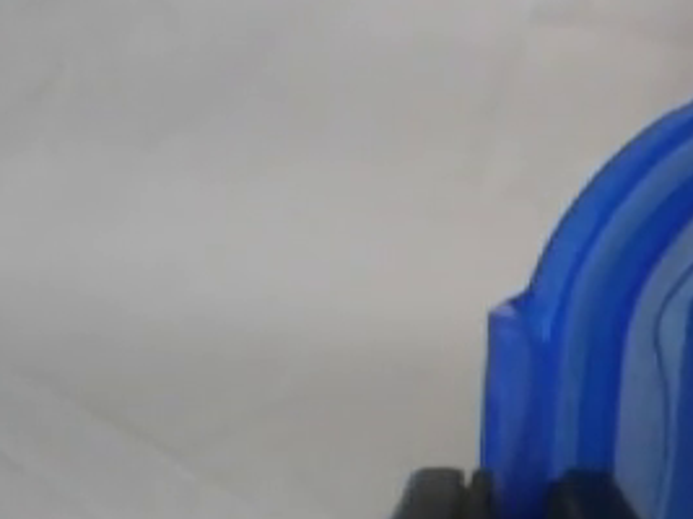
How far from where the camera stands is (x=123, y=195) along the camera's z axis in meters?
0.53

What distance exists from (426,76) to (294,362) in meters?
0.13

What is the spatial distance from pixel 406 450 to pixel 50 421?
0.459ft

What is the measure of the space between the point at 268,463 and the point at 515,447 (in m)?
0.41

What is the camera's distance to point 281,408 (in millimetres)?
526

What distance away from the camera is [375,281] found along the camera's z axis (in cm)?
52.6

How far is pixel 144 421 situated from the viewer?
0.53m

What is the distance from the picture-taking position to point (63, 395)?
0.53 meters

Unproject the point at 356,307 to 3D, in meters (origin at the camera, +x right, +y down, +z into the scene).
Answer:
(0.004, 0.020, 0.526)

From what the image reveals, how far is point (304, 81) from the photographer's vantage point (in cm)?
52.4

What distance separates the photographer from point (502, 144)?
0.52 m

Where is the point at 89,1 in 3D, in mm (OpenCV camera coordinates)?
(-99, -101, 524)

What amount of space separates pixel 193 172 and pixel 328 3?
87 millimetres

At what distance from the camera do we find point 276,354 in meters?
0.53

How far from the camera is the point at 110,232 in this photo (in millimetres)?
526

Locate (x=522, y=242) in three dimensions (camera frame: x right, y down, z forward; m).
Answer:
(0.073, -0.007, 0.525)

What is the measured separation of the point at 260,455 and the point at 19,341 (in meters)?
0.10

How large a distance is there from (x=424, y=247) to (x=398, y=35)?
0.286 ft
